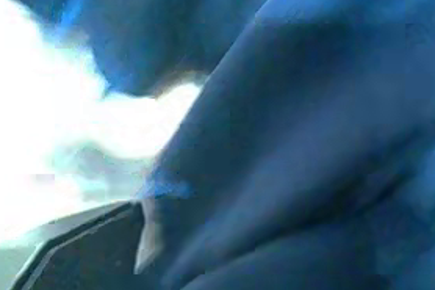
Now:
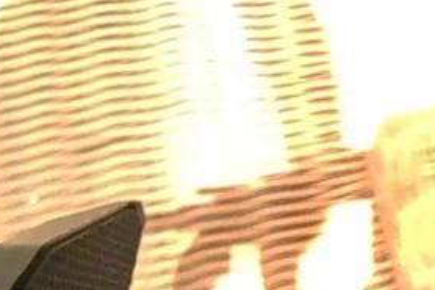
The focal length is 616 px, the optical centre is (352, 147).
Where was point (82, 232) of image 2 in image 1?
on the gripper
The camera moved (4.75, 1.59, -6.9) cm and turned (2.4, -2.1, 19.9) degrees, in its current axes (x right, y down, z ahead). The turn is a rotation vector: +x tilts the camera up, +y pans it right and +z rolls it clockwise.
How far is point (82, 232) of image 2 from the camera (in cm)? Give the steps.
Same point in image 1: it moves with the camera, so can't triangulate
Depth ~ 8.8 cm
